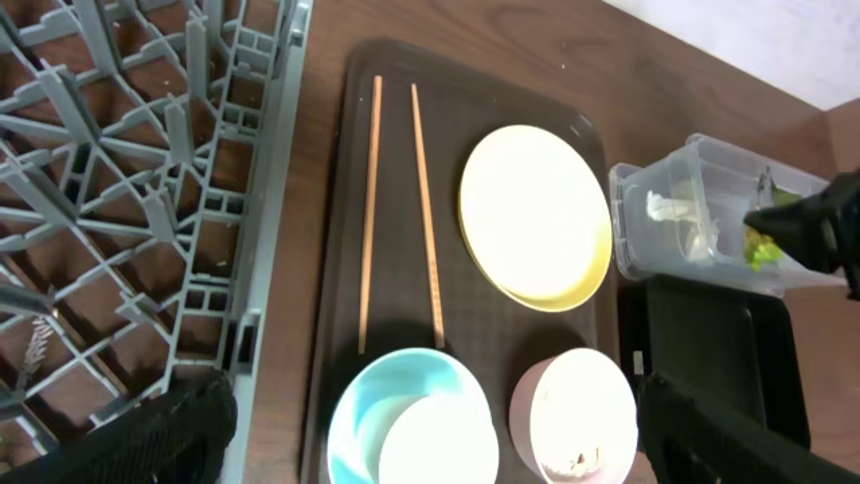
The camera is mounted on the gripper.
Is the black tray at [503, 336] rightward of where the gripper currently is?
Yes.
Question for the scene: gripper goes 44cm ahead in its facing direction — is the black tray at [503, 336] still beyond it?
No.
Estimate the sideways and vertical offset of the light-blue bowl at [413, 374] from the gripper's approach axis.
Left: 1.4cm and down: 15.1cm.
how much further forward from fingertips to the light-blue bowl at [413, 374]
16.9cm.
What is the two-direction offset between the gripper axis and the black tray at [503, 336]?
Right: 6.3cm and down: 17.7cm.
